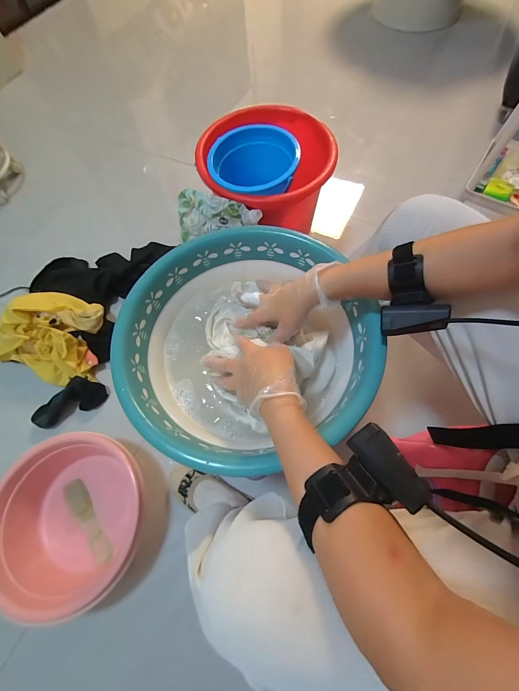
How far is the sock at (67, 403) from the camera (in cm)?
72.7
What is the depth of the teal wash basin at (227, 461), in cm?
43.4
